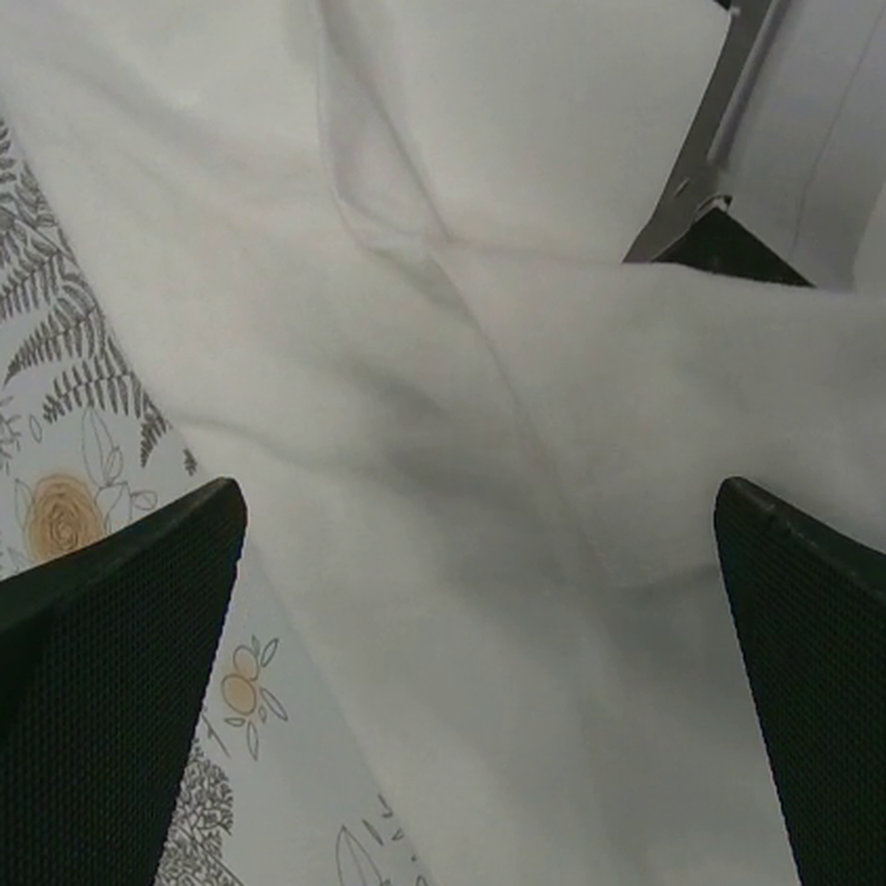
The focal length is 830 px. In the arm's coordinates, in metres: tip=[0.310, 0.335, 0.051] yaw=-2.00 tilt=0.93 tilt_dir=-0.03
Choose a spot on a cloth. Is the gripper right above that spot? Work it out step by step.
Cloth: at (477, 423)
Where the gripper would land: (549, 474)
Error right in the picture ≈ -0.018 m
Error up in the picture ≈ 0.010 m
Picture right, in the arm's axes = (cos(yaw), sin(yaw)) = (cos(-2.00), sin(-2.00)) = (-0.416, -0.909)
Picture up, in the arm's axes = (-sin(yaw), cos(yaw)) = (0.909, -0.416)
Move = error right × picture right + error up × picture up = -0.018 × (-0.416, -0.909) + 0.010 × (0.909, -0.416) = (0.017, 0.012) m
New position = tip + move = (0.310, 0.335) + (0.017, 0.012) = (0.327, 0.347) m
Distance to move = √(0.017² + 0.012²) = 0.021 m
Lined up (within 0.02 m)? 0.021 ≥ 0.02, so no
